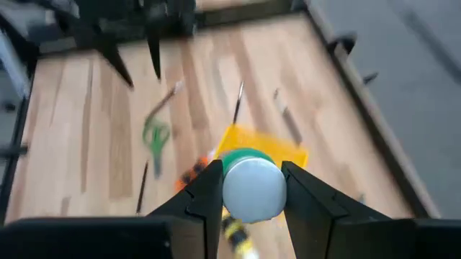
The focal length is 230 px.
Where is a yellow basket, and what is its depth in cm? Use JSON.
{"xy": [240, 137], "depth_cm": 45.9}
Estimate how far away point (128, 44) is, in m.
0.616
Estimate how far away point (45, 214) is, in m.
0.428
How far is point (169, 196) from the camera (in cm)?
43.9
